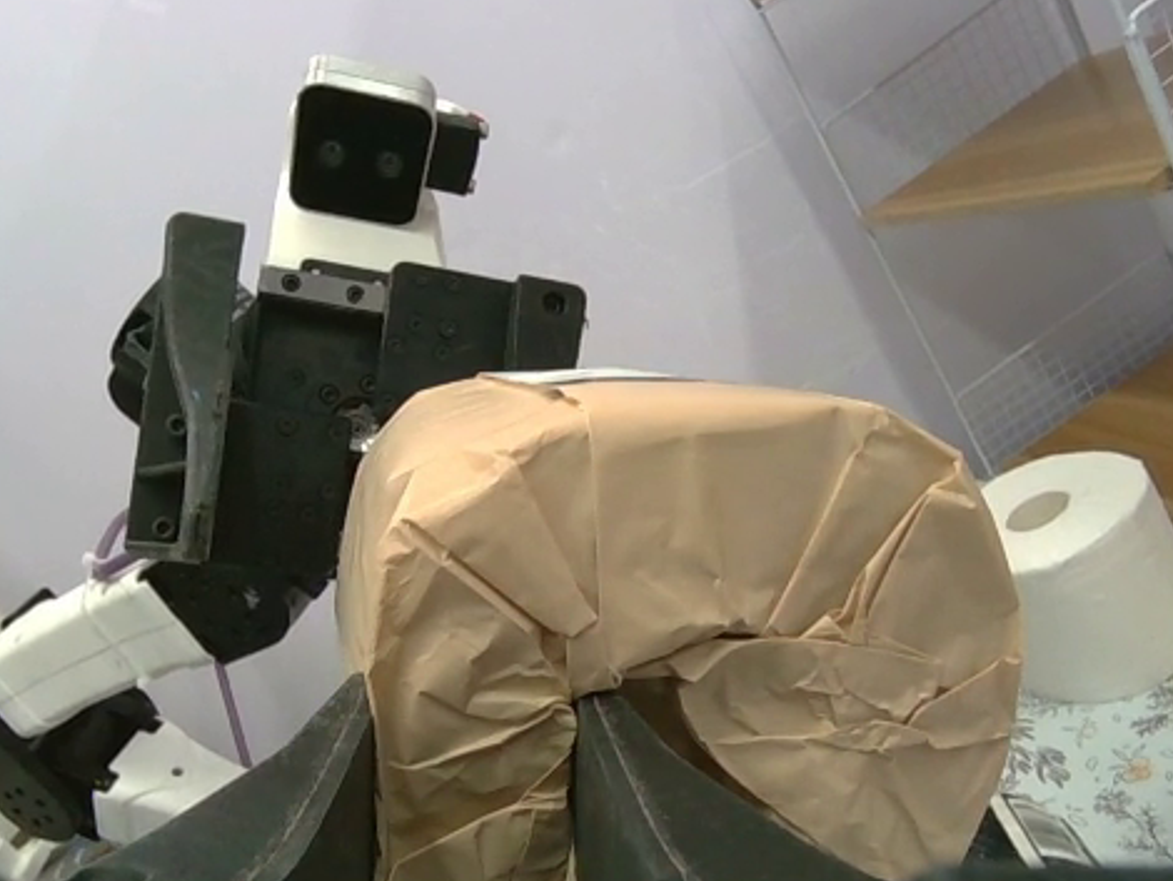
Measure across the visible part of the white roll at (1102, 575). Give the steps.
Real size ≈ 13.8 cm
Endpoints: (1077, 454), (1127, 694)
Size in the image = √((1127 − 1077)² + (694 − 454)²) = 245 px
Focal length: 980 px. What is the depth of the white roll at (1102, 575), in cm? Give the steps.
Distance from the camera = focal length × real size / size in the image = 980 × 13.8 / 245 = 55.2 cm
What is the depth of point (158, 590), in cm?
44.6
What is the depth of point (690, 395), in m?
0.133
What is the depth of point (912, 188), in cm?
68.1
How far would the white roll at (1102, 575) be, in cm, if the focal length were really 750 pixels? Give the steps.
Distance from the camera = focal length × real size / size in the image = 750 × 13.8 / 245 = 42.2 cm
